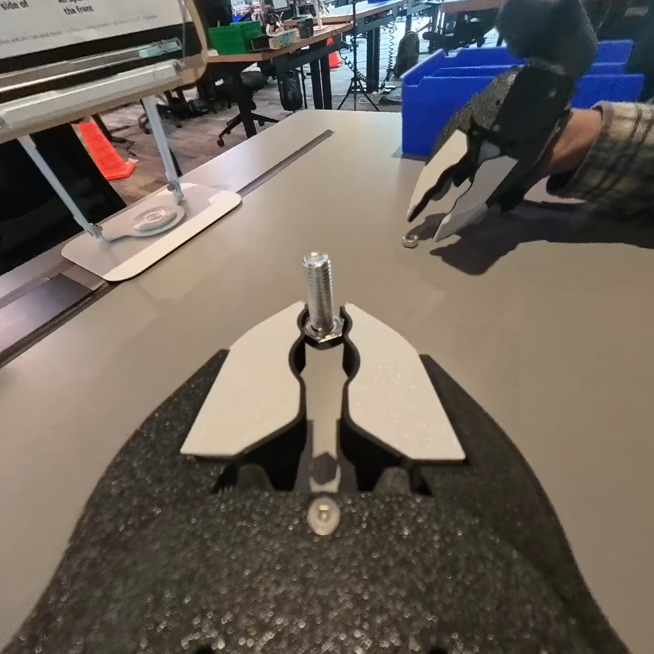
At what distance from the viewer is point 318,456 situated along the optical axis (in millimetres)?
184

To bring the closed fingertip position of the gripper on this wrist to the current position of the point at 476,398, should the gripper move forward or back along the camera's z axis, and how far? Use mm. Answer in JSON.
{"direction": "forward", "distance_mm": 55}

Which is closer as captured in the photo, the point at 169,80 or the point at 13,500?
the point at 13,500

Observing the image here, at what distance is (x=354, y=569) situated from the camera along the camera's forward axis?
0.043 meters

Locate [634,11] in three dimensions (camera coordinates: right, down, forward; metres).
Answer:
(1.159, -1.190, 1.033)

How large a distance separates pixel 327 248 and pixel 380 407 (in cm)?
28.2

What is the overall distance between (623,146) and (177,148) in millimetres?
3772

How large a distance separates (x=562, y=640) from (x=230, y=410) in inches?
2.79

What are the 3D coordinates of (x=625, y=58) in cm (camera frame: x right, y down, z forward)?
(45.4, -40.8, 41.7)

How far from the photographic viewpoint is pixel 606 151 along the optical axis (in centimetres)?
26.1

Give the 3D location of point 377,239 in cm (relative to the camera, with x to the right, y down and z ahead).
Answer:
(6.1, -10.6, 33.3)

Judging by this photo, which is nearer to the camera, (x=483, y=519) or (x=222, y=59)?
(x=483, y=519)

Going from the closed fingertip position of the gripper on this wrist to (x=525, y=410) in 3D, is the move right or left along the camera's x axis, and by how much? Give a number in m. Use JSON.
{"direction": "right", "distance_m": 0.138}

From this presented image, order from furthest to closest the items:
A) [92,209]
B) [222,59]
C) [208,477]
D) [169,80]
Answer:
[222,59]
[92,209]
[169,80]
[208,477]

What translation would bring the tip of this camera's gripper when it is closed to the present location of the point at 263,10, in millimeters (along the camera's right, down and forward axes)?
(-536, -2668, 2174)

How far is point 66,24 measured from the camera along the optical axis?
0.249m

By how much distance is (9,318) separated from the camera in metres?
0.306

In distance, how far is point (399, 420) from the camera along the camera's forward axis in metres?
0.072

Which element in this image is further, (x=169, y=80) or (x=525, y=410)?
(x=169, y=80)

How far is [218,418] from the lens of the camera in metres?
0.071

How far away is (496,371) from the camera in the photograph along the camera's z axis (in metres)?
0.210

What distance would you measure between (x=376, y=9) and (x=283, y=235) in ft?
11.502

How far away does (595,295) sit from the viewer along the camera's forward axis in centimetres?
24.6

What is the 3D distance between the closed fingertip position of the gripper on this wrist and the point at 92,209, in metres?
1.296

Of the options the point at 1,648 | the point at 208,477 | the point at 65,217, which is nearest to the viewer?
the point at 208,477

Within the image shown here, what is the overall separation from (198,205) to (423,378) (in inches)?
18.14
